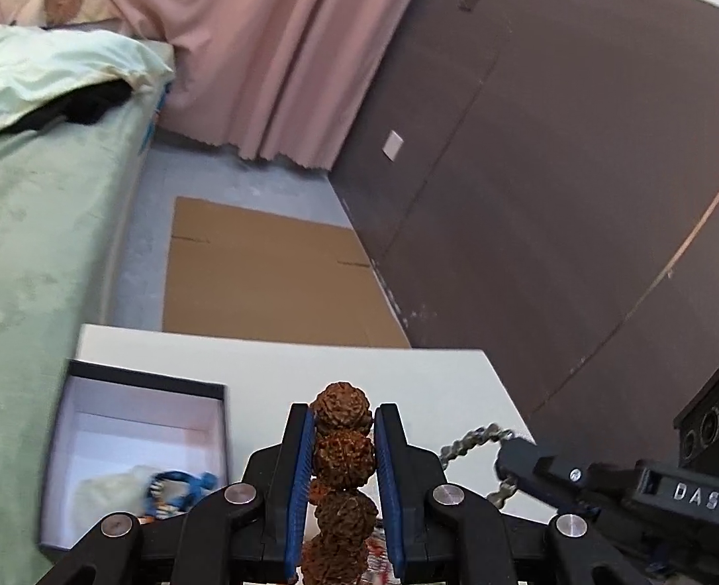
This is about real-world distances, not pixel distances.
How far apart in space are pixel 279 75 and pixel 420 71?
51.5cm

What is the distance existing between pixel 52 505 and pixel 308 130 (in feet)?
5.360

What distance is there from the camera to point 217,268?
1.072m

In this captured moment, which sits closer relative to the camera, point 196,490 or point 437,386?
point 196,490

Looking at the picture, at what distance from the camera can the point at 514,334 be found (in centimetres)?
85.9

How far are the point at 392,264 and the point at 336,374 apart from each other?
97.2 cm

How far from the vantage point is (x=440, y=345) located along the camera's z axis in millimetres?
1067

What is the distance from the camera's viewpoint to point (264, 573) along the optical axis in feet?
0.205

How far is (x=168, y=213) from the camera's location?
116.1 centimetres

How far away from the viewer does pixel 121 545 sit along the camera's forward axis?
5.6 cm

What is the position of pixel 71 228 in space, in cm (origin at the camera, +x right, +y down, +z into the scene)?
(-30.8, -7.2, 35.6)

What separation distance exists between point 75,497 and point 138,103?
2.495 ft

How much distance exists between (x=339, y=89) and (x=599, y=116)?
3.488ft

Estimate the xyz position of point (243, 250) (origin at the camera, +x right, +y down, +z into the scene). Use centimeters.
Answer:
(-34.4, -12.6, 118.3)

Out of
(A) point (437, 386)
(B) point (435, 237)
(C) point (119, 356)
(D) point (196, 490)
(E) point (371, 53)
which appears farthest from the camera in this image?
(E) point (371, 53)

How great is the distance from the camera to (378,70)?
5.041 feet

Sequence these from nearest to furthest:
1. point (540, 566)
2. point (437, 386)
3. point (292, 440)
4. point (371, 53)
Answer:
point (540, 566)
point (292, 440)
point (437, 386)
point (371, 53)

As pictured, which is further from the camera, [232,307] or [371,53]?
[371,53]

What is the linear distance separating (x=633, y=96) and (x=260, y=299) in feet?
3.346

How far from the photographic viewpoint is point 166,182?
128.6 centimetres

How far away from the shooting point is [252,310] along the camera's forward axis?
1011 millimetres

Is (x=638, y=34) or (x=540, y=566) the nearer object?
(x=540, y=566)

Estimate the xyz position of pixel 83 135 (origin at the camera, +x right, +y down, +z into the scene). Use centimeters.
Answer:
(-42.9, -25.3, 49.9)
